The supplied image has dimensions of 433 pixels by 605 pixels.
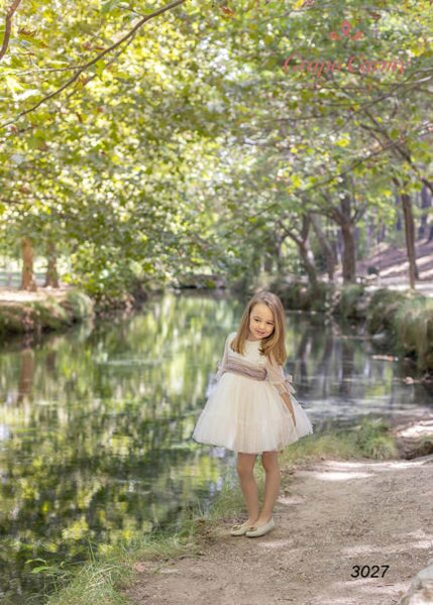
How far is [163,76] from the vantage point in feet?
46.8

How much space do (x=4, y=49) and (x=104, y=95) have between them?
8.25 metres

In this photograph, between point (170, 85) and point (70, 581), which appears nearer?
point (70, 581)

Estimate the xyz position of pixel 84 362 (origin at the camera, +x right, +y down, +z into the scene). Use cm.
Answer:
(-325, 148, 2280)

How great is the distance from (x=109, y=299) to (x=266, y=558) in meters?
35.2

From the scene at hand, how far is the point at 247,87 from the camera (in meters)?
13.8

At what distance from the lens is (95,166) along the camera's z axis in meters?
14.3

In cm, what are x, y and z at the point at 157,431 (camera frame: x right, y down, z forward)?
(-89, 195, 1408)

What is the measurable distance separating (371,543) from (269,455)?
3.23 feet

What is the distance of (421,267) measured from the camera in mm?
52750

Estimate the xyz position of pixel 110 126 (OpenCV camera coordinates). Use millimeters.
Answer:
(-1569, -2608, 13727)

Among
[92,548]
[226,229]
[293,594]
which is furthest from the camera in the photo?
[226,229]

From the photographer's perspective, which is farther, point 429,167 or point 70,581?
point 429,167

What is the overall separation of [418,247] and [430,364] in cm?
4247

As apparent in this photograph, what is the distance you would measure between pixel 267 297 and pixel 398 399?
10742 mm

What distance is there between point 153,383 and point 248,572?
13.6 meters

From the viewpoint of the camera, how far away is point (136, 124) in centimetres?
1443

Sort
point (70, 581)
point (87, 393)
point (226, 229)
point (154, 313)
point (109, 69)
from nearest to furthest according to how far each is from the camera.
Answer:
point (70, 581) → point (109, 69) → point (226, 229) → point (87, 393) → point (154, 313)

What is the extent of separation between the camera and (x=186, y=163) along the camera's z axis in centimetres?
1814

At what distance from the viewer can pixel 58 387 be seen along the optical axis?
1861 centimetres

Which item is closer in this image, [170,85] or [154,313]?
[170,85]

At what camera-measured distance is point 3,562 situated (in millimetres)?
7727

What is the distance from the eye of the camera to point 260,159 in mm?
24828
